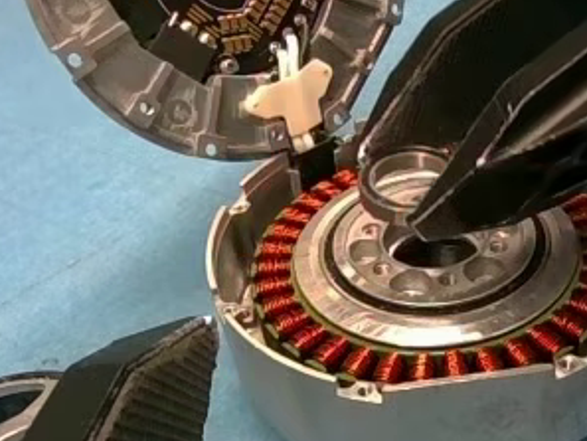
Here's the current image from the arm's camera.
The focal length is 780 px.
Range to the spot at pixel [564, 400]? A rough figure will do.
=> The spot at pixel [564, 400] sits 13 centimetres from the camera.
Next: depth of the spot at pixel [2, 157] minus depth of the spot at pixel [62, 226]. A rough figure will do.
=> Compared with the spot at pixel [62, 226], the spot at pixel [2, 157] is farther from the lens by 4 centimetres.
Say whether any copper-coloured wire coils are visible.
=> Yes, they are visible.
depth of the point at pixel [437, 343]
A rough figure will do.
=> From the lens, the point at pixel [437, 343] is about 14 centimetres away.
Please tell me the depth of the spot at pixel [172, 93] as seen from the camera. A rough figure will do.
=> From where the picture was taken, the spot at pixel [172, 93] is about 18 centimetres away.
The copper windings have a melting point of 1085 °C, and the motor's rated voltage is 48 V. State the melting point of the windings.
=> 1085 °C
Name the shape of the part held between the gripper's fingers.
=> A ring
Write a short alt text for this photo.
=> A black gripper holds a metal ring over an opened motor with copper windings on a blue surface.
